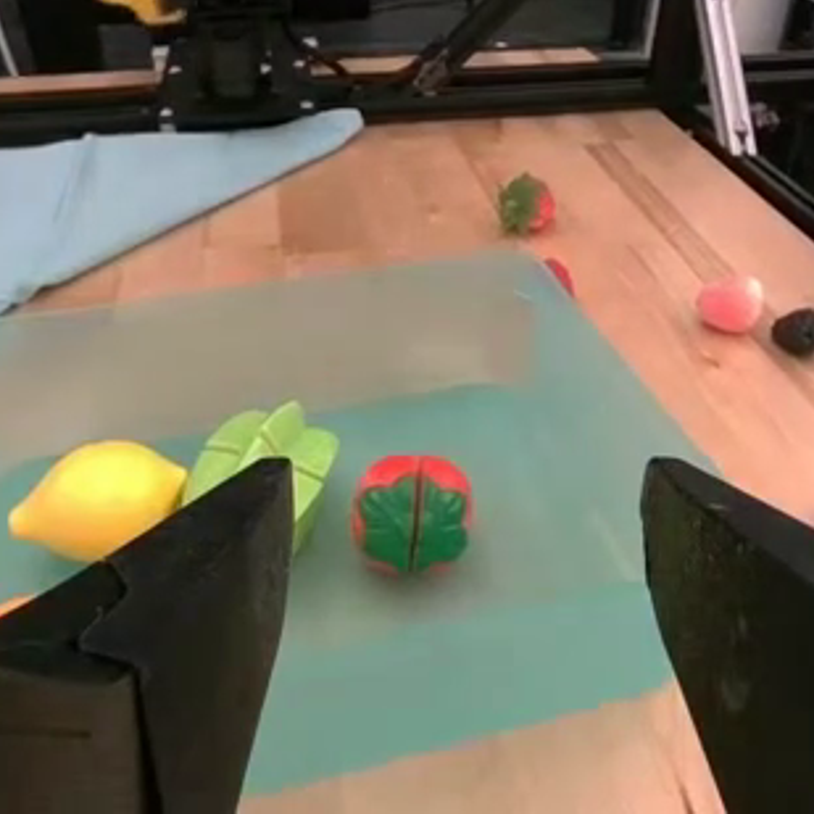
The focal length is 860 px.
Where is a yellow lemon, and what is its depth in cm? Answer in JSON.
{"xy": [109, 488], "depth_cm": 29.8}
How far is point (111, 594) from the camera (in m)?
0.068
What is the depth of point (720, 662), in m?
0.085
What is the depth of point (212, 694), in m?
0.075
